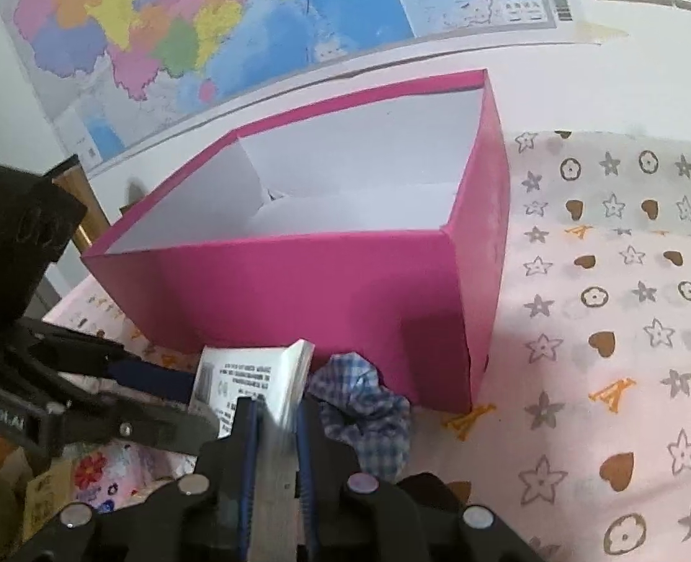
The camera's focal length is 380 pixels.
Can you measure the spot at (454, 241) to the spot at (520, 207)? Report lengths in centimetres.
22.1
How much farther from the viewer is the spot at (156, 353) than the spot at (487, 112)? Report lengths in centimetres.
9.0
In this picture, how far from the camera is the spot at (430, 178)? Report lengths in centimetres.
36.0
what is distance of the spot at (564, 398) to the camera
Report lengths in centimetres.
16.0
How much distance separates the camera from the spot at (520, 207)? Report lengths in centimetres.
29.9
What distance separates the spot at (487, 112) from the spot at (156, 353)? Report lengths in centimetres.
31.6
